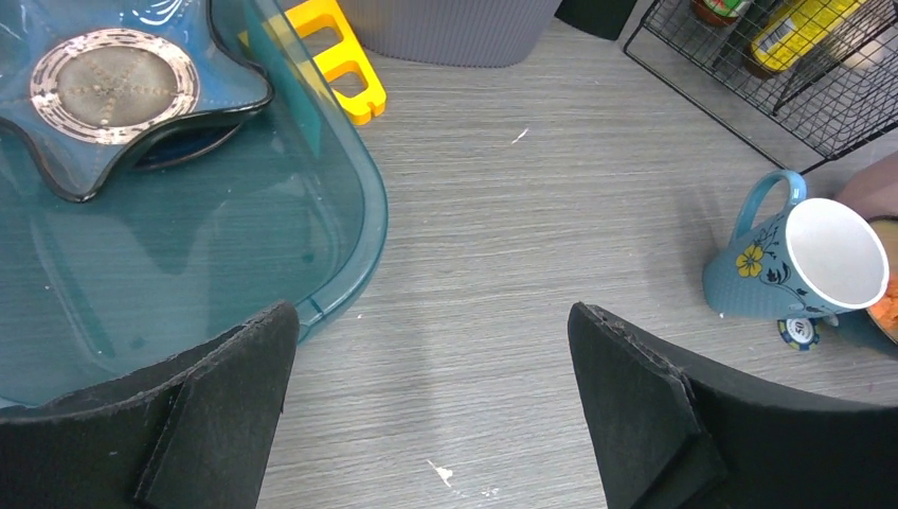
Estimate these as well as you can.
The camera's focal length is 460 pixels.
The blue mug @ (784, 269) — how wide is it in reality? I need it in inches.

4.5

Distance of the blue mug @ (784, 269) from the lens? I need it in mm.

312

